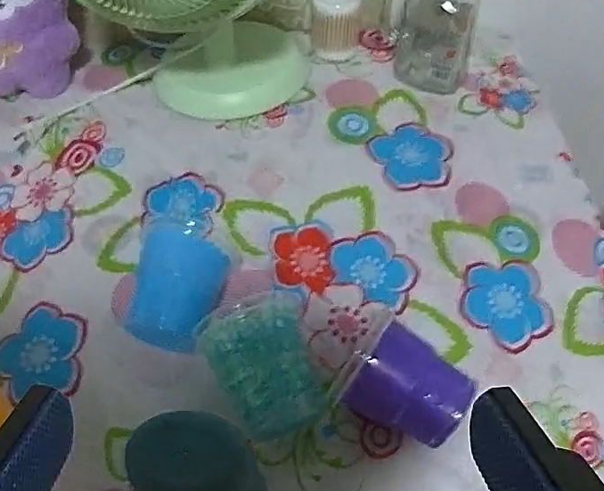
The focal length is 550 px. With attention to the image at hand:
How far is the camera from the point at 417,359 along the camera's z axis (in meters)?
0.325

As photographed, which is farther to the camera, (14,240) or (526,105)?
(526,105)

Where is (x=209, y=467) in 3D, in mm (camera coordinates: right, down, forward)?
(-42, 104, 240)

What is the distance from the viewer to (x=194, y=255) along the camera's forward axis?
1.228ft

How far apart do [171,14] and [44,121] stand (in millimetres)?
217

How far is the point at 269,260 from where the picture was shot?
44.5 cm

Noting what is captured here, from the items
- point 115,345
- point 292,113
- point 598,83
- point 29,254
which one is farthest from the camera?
point 598,83

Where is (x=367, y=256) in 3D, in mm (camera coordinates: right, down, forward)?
(54, 9, 448)

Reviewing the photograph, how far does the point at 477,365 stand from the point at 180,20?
372 mm

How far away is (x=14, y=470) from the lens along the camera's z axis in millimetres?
83

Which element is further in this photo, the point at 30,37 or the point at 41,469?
the point at 30,37

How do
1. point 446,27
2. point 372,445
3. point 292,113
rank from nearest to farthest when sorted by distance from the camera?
point 372,445, point 446,27, point 292,113

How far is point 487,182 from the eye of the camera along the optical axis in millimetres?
498

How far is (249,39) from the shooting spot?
0.601 metres

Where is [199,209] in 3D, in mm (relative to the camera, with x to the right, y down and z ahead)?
(-90, -31, 479)

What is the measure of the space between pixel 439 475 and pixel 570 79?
2.099 feet

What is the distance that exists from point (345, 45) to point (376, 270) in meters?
0.300

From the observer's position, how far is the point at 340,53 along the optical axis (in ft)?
2.001

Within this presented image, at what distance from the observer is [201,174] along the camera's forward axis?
50.5 centimetres

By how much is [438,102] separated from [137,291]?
0.378 metres

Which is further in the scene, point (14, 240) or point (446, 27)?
point (446, 27)

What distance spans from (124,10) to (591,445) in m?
0.509

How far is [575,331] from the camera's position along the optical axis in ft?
1.317
